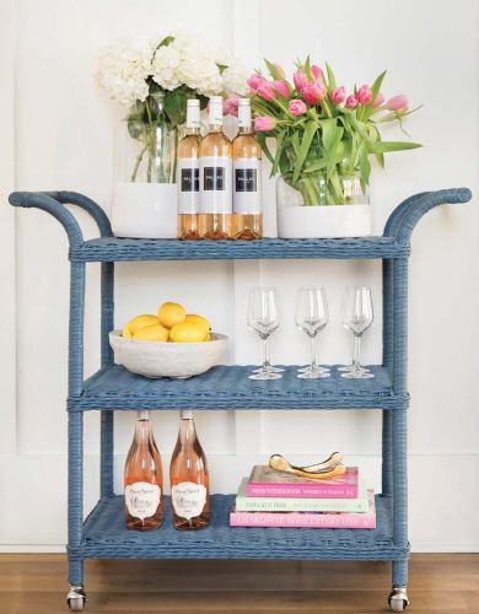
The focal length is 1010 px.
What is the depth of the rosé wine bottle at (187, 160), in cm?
224.6
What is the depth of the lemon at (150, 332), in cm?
229.9
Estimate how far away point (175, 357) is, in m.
2.28
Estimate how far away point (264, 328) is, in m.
2.32
